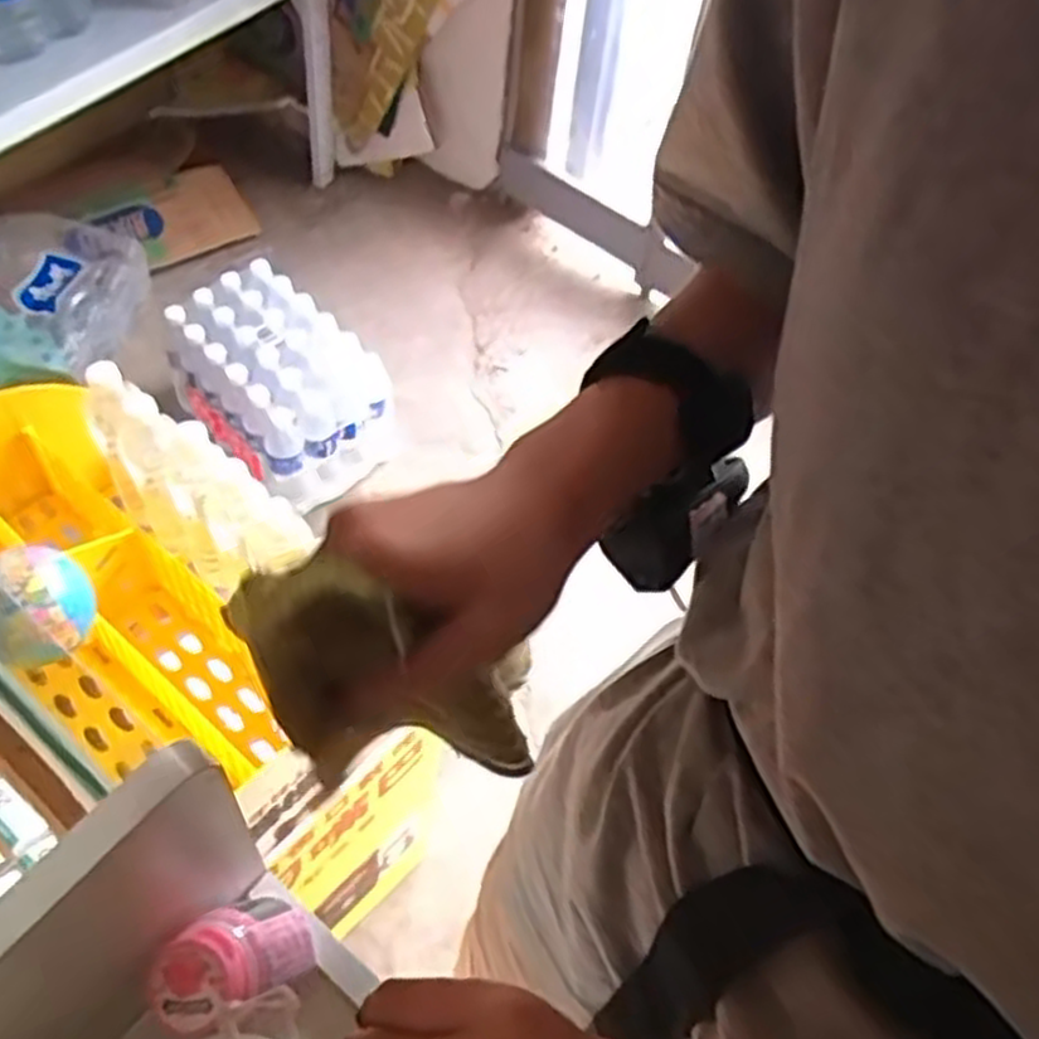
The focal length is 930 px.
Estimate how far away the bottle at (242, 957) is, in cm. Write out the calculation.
Edges: (151, 1005), (309, 917)
True span ≈ 7.8 cm
Span in pixels = √((309 − 151)² + (1005 − 917)²) = 181 px
Depth = focal length × true span ÷ span in pixels = 930 × 7.8 ÷ 181 = 40.1 cm
